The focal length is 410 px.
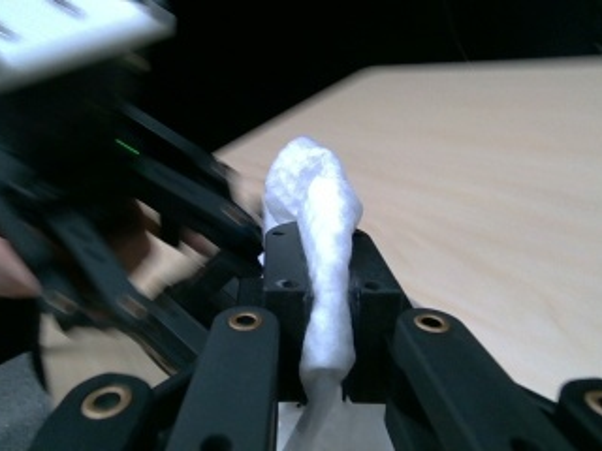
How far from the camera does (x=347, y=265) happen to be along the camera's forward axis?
8.8cm

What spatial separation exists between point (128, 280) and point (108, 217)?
43 mm

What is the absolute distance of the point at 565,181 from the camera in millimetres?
311

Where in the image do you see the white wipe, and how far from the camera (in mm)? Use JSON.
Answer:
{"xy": [318, 254], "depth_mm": 89}

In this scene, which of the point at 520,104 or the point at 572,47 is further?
the point at 572,47

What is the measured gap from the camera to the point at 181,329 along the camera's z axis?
0.427 ft

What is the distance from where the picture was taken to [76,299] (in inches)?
5.06

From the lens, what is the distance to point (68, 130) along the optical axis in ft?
0.45

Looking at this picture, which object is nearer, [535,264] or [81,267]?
[81,267]

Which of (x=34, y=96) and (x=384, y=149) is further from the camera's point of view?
(x=384, y=149)

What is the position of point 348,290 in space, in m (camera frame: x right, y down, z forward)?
(0.010, 0.013, 0.084)

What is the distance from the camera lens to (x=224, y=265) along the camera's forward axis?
15.8 cm

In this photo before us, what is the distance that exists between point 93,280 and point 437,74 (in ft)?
1.96

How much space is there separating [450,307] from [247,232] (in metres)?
0.14

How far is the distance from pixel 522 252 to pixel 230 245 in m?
0.19

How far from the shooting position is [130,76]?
140 mm

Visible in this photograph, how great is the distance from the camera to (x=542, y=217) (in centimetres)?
28.6

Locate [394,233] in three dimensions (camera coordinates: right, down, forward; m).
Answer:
(0.070, 0.006, 0.318)
